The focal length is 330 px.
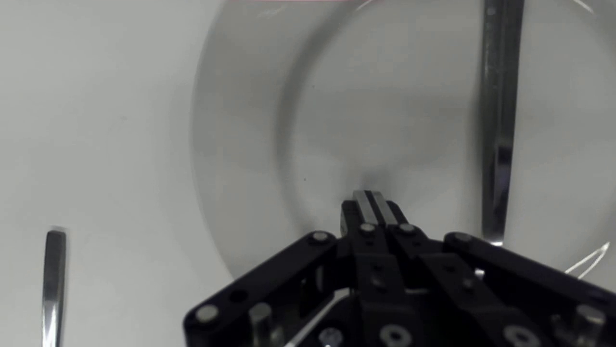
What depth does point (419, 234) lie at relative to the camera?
0.12 m

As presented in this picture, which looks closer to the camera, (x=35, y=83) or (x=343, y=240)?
(x=343, y=240)

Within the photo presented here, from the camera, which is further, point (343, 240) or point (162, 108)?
point (162, 108)

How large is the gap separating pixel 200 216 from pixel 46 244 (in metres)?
0.10

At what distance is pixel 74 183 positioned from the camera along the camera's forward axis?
0.20 metres

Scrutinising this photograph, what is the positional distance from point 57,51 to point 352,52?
163 millimetres

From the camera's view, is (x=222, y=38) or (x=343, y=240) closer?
(x=343, y=240)

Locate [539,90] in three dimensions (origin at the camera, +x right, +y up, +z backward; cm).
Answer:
(11.5, 4.0, -16.0)

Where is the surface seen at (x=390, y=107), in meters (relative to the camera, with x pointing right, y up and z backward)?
(0.044, 0.033, -0.167)

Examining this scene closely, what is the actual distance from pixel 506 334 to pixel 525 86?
13.5 cm

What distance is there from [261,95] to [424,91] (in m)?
0.08

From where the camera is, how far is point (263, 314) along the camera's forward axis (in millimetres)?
85

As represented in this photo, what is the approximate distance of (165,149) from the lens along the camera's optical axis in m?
0.19

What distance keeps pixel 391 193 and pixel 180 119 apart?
0.401 ft

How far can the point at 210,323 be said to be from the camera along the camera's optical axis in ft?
0.27

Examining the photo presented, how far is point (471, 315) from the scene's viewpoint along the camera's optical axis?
0.249ft

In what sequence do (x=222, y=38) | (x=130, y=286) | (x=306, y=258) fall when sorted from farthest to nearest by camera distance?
(x=130, y=286)
(x=222, y=38)
(x=306, y=258)

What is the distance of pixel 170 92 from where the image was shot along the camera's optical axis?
18.2 centimetres

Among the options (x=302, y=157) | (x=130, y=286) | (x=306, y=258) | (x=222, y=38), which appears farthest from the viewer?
(x=130, y=286)

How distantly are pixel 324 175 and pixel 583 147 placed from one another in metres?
0.13

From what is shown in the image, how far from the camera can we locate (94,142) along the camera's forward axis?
7.49 inches

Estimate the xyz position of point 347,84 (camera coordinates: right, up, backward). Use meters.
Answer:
(0.023, 0.045, -0.167)

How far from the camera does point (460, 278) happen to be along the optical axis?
92 mm
